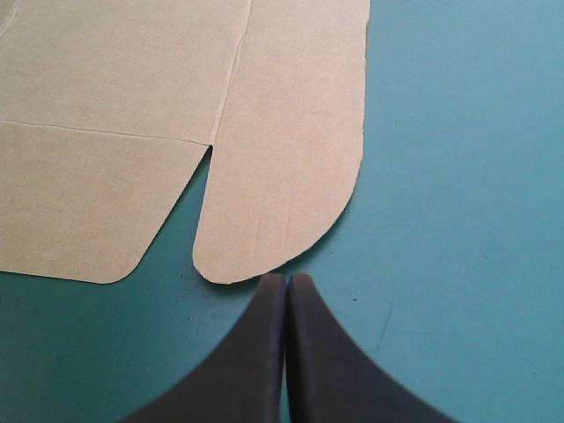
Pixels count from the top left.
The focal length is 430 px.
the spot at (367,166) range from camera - 0.274 m
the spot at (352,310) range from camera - 0.235 m
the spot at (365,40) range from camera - 0.327 m
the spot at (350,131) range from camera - 0.287 m
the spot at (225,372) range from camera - 0.073 m
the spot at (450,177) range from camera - 0.271 m
